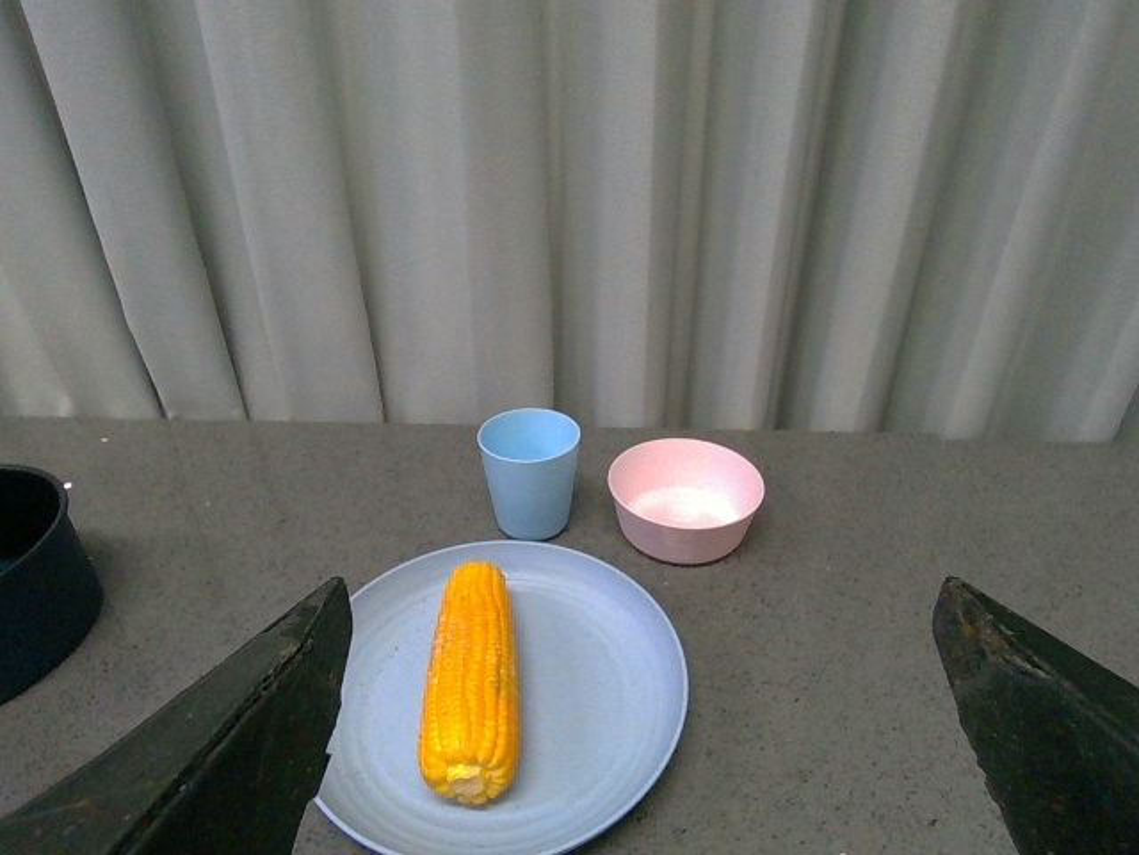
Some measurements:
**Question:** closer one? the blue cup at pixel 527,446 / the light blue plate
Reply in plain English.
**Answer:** Looking at the blue cup at pixel 527,446 and the light blue plate, the camera sits closer to the light blue plate.

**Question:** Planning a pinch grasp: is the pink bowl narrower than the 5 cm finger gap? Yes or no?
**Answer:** No.

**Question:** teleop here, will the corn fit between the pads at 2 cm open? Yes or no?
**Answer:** No.

